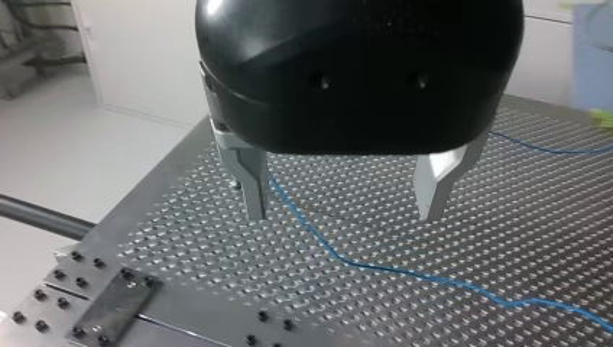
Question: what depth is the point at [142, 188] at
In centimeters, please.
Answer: about 63.1 cm

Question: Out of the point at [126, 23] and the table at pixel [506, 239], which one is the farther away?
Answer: the point at [126, 23]

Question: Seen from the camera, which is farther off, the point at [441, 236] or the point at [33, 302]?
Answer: the point at [441, 236]

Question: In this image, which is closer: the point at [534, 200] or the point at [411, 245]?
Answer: the point at [411, 245]

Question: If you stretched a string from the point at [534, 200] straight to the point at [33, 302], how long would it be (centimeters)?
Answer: about 68.4 cm

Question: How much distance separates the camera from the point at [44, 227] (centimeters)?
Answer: about 61.5 cm

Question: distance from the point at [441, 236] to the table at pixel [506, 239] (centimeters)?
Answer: about 9.2 cm

